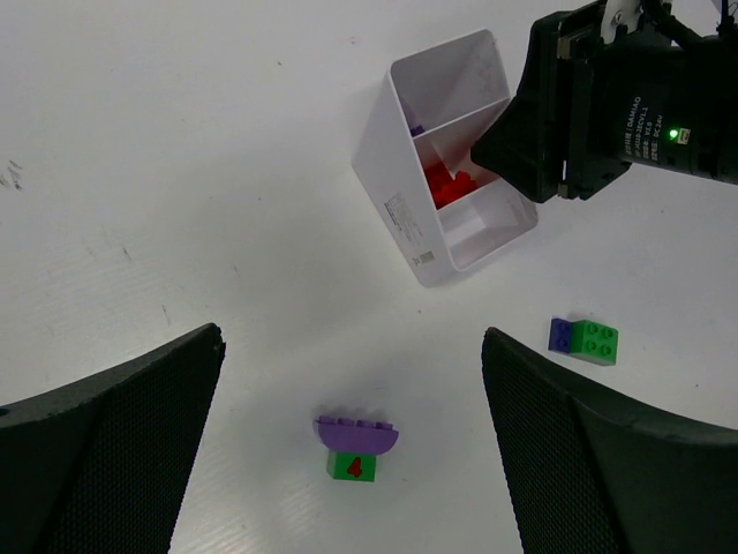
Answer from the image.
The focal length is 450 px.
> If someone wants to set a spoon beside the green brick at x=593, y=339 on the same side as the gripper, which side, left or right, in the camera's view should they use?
left
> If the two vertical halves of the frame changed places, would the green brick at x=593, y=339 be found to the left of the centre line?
yes
